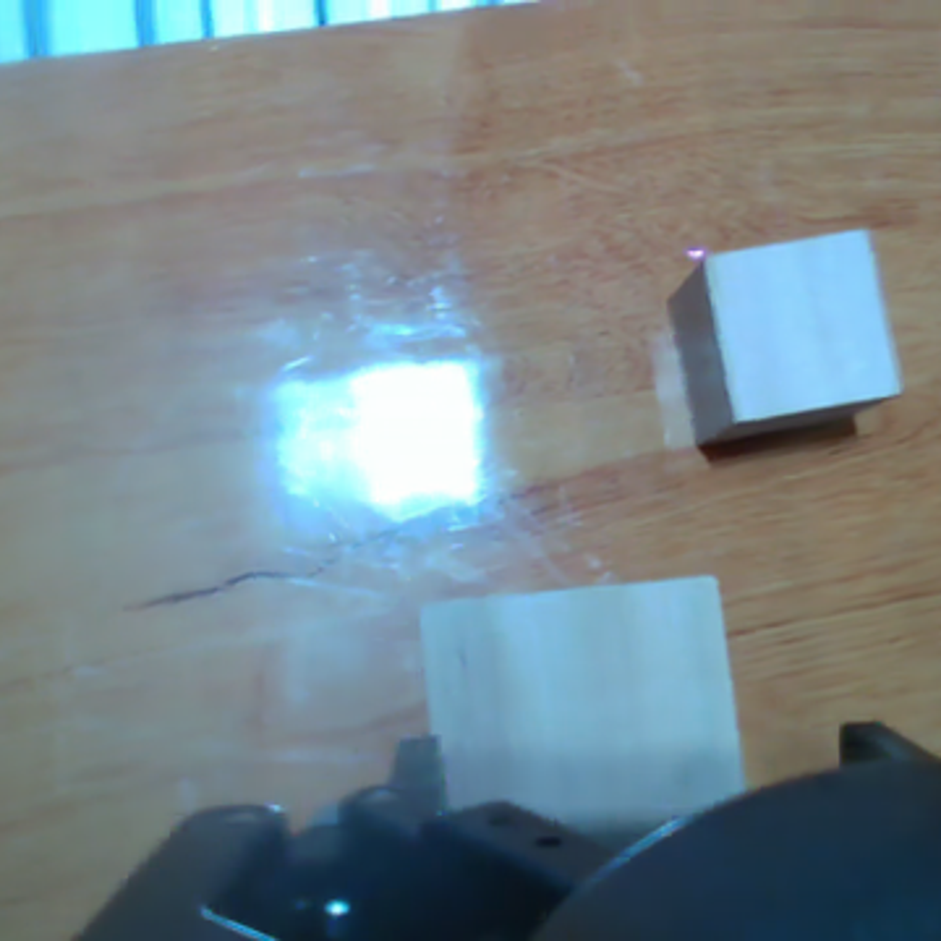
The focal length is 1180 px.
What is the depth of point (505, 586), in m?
0.460
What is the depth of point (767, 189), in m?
0.478
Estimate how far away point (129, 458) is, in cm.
46.2
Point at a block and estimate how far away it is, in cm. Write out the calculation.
Position in the image: (777, 304)
Opposite edges: (681, 355), (883, 315)
Span in the image = √((883 − 681)² + (355 − 315)²) = 206 px
True span ≈ 7.4 cm
Distance = focal length × true span ÷ span in the image = 1180 × 7.4 ÷ 206 = 42.4 cm
